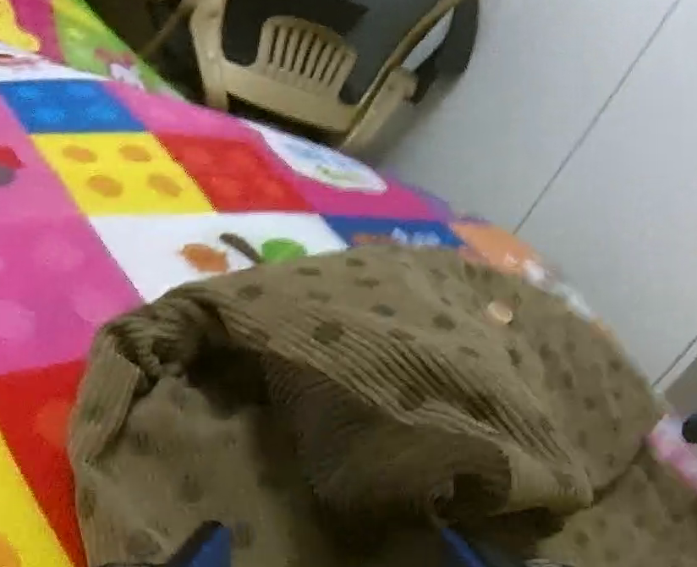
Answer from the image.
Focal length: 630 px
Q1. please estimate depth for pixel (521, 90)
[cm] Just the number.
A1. 111.8

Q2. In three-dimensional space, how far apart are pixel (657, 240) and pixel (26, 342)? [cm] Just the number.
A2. 88.6

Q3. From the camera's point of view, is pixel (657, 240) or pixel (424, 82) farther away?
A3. pixel (424, 82)

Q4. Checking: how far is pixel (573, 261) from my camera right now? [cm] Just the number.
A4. 99.4

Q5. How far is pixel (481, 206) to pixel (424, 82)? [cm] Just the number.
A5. 30.0

